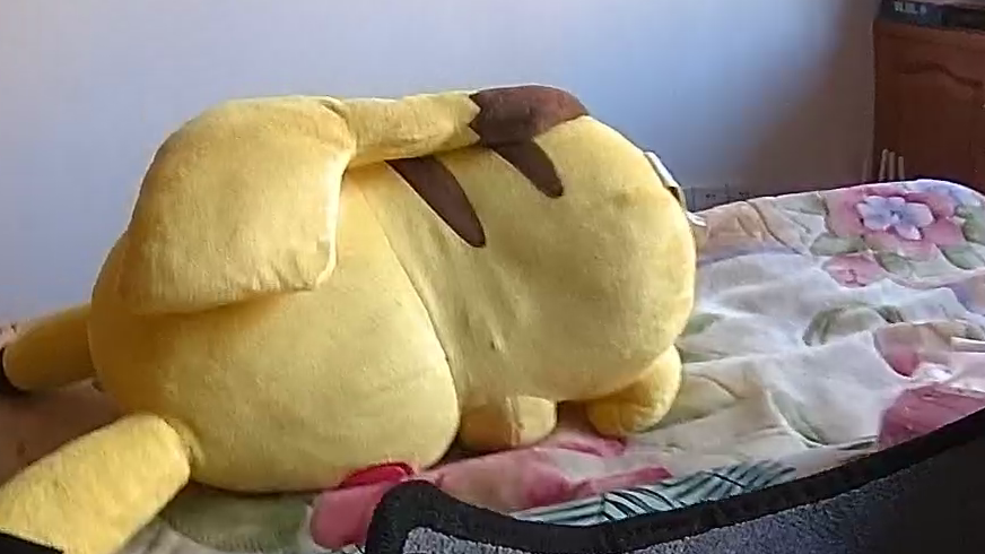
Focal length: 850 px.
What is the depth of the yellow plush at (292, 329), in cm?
48.1
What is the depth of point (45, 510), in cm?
38.0
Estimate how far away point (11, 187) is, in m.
1.35
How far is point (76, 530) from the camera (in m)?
0.38
